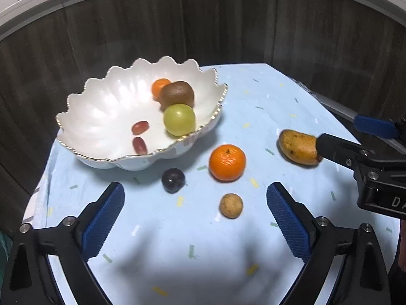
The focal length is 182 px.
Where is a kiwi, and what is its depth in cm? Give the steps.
Position in the image: (176, 93)
Edges: (159, 96), (194, 93)
Span in pixels = sqrt((194 - 159)^2 + (96 - 93)^2) = 35 px
Real span: about 5.8 cm
Distance from the camera = focal length * real span / span in pixels = 182 * 5.8 / 35 = 30.2 cm
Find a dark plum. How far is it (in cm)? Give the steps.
Position in the image: (173, 180)
Edges: (167, 169), (178, 191)
Span in pixels = sqrt((178 - 167)^2 + (191 - 169)^2) = 25 px
Real span: about 2.9 cm
Distance from the camera = focal length * real span / span in pixels = 182 * 2.9 / 25 = 21.1 cm
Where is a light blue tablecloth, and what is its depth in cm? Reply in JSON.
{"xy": [271, 115], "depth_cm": 31.4}
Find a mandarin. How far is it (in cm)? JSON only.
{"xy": [227, 162], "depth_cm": 20.8}
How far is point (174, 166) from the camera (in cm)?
24.6
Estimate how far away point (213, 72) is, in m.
0.309
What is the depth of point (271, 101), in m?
0.347
